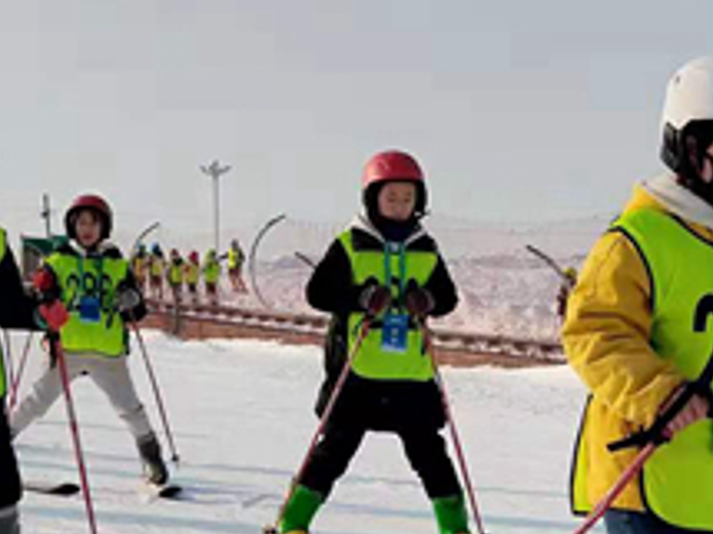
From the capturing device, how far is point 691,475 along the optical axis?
383 centimetres

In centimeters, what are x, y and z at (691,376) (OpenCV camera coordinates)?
(82, 27, 390)

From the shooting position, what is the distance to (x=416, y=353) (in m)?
8.27

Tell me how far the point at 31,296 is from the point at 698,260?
428 cm

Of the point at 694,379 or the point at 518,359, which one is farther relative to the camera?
the point at 518,359

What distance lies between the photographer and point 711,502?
3821 millimetres

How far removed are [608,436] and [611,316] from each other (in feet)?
1.04

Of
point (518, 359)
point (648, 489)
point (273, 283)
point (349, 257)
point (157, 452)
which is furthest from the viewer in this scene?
point (273, 283)

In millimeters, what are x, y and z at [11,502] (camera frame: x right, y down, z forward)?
(-1488, 1030, 7215)

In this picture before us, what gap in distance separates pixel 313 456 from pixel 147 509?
8.02 feet

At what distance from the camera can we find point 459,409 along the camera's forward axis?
19.2 meters

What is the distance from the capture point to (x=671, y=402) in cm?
369

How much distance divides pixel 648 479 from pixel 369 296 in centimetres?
432

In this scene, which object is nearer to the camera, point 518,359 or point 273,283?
point 518,359

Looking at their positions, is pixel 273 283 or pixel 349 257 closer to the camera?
pixel 349 257

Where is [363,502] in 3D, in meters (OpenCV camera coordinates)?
(0.05, 1.56, 10.74)

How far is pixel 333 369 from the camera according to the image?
8627 mm

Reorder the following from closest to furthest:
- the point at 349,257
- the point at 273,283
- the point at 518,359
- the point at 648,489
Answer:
1. the point at 648,489
2. the point at 349,257
3. the point at 518,359
4. the point at 273,283

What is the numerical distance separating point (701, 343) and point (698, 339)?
13 mm

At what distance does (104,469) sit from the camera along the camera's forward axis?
40.9ft

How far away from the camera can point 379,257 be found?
27.1ft

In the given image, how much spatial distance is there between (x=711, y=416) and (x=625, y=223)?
521mm

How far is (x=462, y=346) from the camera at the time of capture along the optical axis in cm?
3052
